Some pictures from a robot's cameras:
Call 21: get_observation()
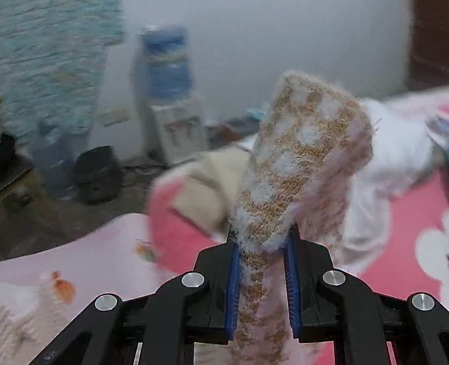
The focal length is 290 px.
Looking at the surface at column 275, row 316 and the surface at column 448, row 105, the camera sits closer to the surface at column 275, row 316.
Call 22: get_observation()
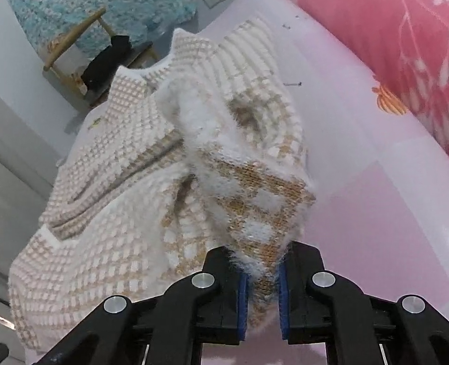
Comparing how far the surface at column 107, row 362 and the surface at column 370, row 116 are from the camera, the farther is the surface at column 370, row 116.
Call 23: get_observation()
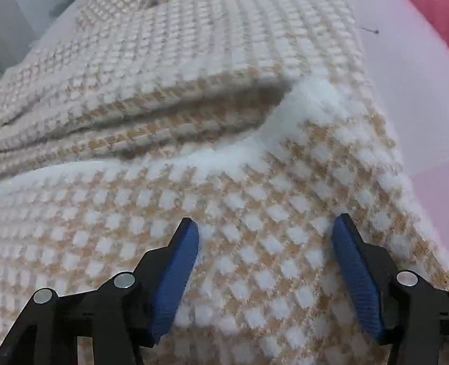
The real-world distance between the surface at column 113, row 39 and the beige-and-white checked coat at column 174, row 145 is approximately 14.9 cm.
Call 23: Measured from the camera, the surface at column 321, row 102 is 11.9 cm away.
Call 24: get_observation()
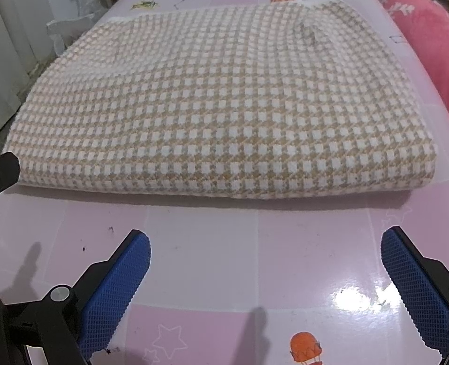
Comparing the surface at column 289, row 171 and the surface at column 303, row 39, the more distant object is the surface at column 303, row 39.
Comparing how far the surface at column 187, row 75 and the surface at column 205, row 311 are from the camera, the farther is the surface at column 187, row 75.
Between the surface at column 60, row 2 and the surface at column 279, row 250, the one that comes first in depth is the surface at column 279, row 250.
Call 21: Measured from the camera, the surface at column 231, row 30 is 140.6 cm away.
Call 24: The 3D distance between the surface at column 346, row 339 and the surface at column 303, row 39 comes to 29.9 cm.
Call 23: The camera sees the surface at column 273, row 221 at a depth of 12.2 cm.
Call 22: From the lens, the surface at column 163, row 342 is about 6.2 cm away.
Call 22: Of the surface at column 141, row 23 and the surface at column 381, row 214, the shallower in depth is the surface at column 381, row 214.
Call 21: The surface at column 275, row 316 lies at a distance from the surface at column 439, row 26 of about 237.0 cm.
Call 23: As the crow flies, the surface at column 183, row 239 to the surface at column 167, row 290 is 2.5 cm.
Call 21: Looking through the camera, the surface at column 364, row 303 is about 6.7 cm away.
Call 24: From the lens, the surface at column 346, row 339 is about 17.5 cm away.
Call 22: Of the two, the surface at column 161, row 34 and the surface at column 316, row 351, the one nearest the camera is the surface at column 316, row 351.
